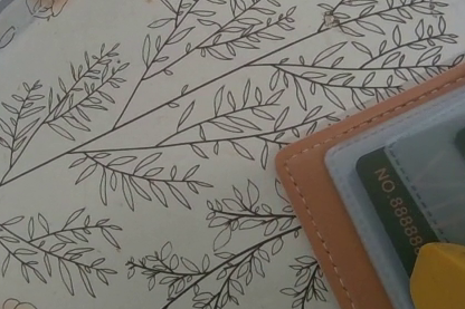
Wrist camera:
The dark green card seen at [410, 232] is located forty-seven millimetres from the end effector's fingertips.
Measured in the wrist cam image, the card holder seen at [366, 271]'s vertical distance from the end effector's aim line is eight millimetres down.
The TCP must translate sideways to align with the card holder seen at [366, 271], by thirty-nine millimetres right.
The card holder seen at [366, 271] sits one hundred three millimetres from the camera.
